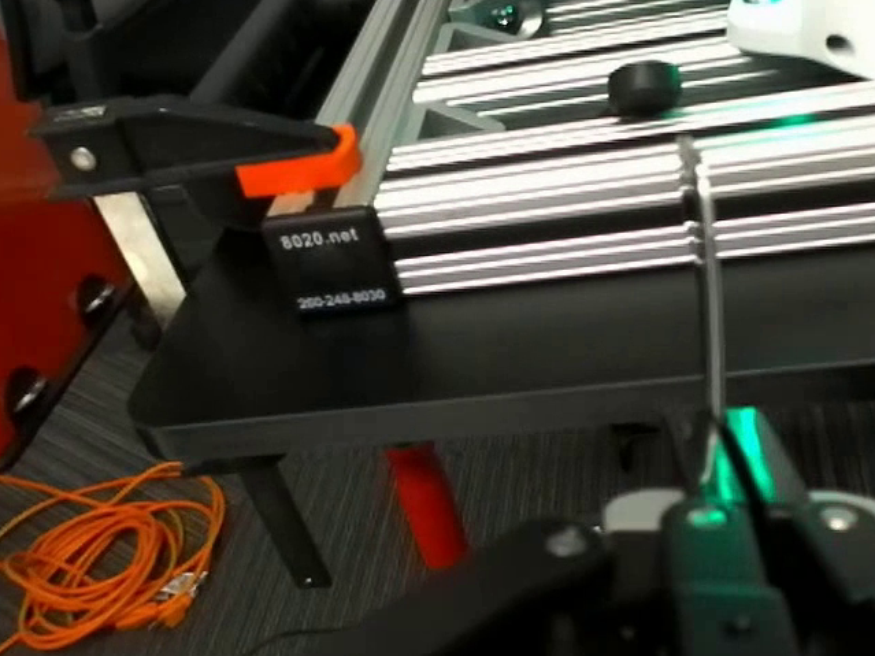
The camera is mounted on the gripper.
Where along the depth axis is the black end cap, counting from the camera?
The black end cap is at a depth of 32.7 centimetres.
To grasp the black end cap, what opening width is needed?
The black end cap measures 3.8 centimetres across.
